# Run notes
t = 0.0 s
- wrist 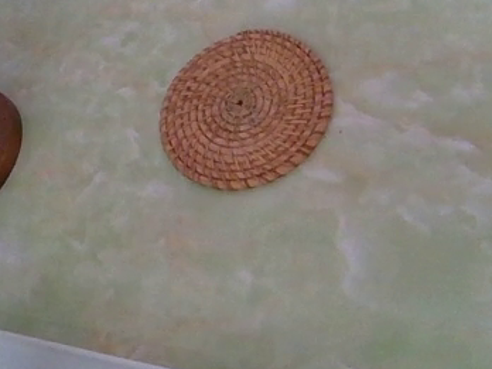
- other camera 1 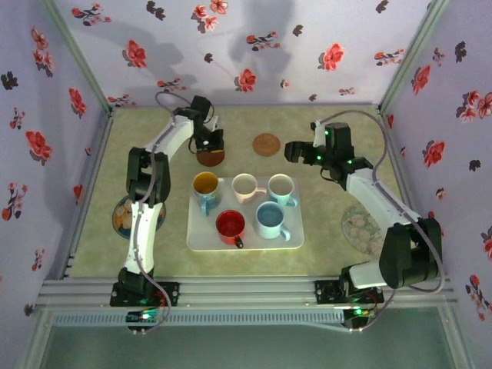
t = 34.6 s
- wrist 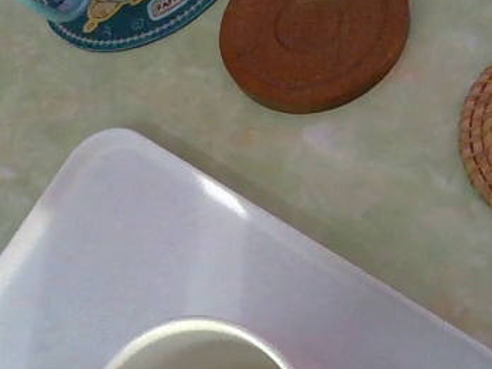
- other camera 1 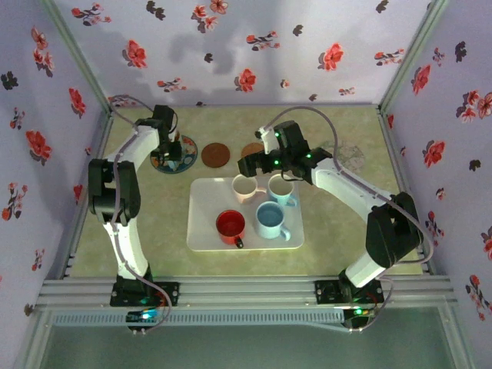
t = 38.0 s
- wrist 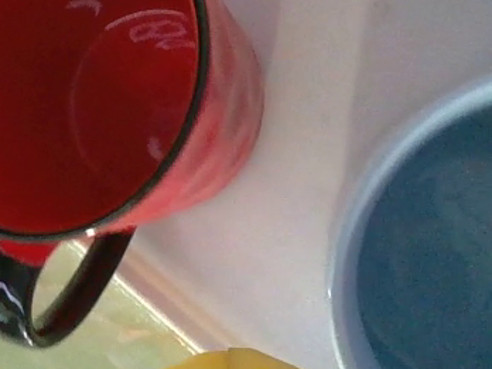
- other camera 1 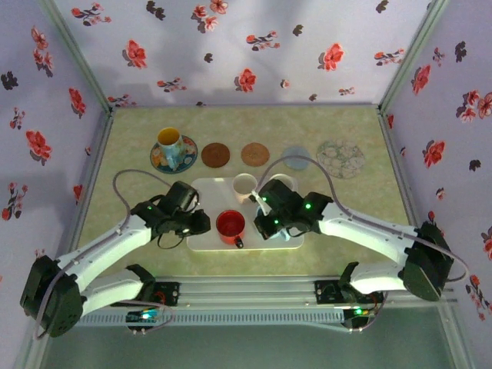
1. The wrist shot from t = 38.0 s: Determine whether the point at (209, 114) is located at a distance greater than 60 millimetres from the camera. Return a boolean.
true
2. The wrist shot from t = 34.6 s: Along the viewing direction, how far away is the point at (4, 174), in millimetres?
367
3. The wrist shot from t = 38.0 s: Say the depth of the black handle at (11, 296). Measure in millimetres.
140
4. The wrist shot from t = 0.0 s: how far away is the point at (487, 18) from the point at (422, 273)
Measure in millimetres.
150
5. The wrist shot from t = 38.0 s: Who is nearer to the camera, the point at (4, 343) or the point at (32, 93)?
point at (32, 93)
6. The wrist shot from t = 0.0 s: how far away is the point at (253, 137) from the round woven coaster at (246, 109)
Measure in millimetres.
20
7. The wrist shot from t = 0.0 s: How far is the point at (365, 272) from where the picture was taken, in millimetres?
275
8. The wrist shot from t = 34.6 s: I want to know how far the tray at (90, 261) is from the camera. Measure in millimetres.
318
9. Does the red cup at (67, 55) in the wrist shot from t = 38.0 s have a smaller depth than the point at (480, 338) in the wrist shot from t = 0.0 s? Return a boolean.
true
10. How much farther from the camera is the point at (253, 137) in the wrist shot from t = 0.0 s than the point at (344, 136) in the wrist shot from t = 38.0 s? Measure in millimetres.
124
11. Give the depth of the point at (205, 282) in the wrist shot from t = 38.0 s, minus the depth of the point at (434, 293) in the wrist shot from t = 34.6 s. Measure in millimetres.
-47
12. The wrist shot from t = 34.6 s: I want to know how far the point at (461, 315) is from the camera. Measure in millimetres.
249
